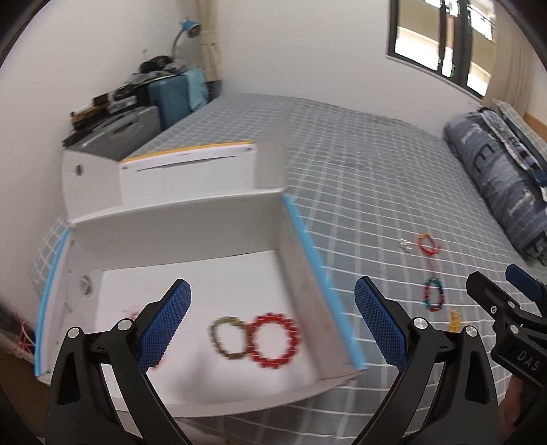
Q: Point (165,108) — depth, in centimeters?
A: 80.5 cm
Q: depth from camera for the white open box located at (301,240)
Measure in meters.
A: 0.226 m
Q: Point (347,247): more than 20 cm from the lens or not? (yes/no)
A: yes
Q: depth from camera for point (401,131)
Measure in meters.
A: 0.874 m
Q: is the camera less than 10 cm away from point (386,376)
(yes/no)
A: no
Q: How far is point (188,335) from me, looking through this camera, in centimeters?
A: 23.9 cm
